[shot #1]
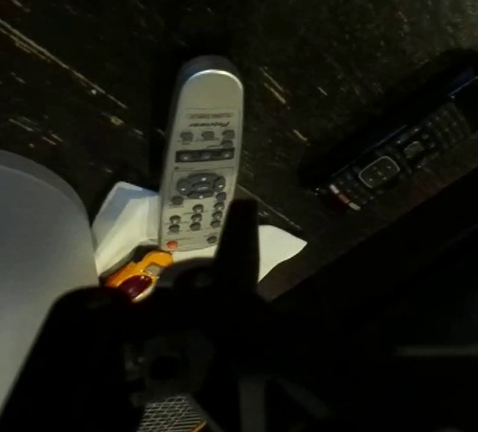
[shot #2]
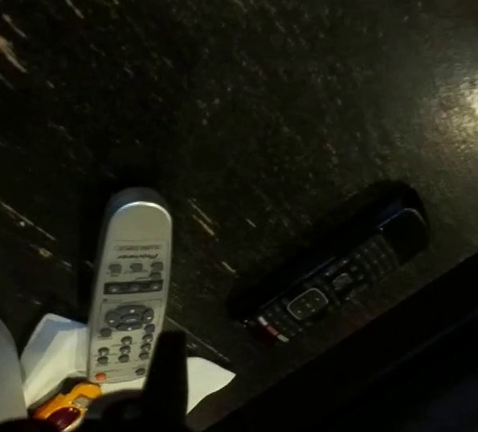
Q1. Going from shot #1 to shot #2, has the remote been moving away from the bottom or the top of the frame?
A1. the top

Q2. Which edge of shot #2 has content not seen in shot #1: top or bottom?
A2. top

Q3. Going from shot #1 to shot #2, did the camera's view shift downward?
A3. no

